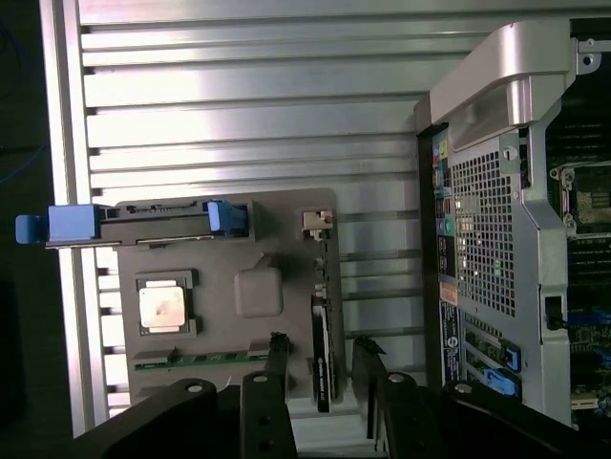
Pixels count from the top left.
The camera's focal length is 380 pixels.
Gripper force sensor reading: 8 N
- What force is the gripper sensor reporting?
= The gripper force sensor reports 8 N.
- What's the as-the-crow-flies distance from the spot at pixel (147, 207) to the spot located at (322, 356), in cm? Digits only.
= 17.6
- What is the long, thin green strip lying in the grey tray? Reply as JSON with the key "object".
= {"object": "memory module"}
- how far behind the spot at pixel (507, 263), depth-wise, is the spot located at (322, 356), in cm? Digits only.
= 5.1
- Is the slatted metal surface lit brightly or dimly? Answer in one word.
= Brightly
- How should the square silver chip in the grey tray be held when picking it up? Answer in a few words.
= Gently, by its edges
